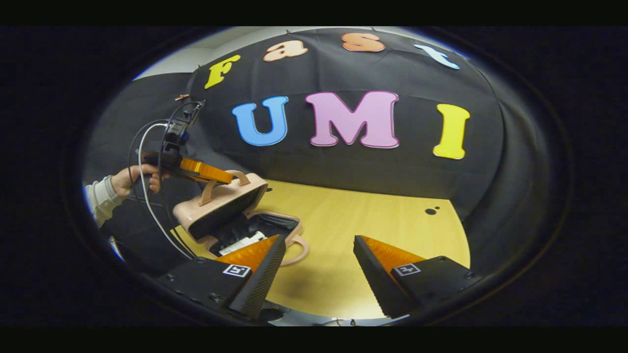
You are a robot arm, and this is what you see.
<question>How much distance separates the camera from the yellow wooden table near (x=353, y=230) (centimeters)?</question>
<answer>Around 52.1 centimeters.</answer>
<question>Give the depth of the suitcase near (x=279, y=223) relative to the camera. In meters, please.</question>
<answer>Around 0.496 meters.</answer>
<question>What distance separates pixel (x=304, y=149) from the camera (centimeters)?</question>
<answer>Around 69.6 centimeters.</answer>
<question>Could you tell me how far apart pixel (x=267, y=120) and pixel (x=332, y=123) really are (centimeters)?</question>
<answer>Around 34.1 centimeters.</answer>
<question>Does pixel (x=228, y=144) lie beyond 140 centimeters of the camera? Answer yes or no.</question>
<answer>No.</answer>
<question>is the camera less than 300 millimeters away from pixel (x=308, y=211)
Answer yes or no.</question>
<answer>No.</answer>
